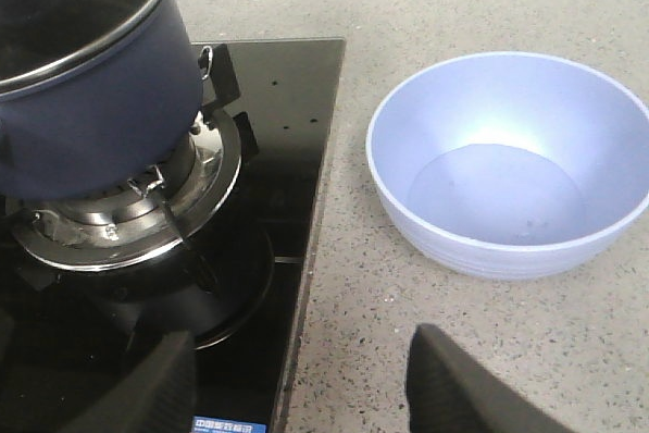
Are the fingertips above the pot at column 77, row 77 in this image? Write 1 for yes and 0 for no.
0

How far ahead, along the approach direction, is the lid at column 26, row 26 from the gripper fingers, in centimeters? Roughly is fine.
19 cm

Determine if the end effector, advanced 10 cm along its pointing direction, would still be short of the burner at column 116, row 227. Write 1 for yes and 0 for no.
1

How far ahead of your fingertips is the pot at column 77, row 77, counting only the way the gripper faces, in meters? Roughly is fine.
0.17 m

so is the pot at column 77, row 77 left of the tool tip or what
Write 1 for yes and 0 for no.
1

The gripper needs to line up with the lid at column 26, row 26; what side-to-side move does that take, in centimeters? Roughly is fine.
left 14 cm

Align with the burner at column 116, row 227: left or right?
left

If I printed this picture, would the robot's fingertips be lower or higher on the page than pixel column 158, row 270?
lower

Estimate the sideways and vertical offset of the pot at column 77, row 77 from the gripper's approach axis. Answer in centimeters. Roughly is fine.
left 11 cm, up 5 cm

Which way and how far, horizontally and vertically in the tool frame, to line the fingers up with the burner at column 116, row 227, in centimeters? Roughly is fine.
left 13 cm, down 6 cm

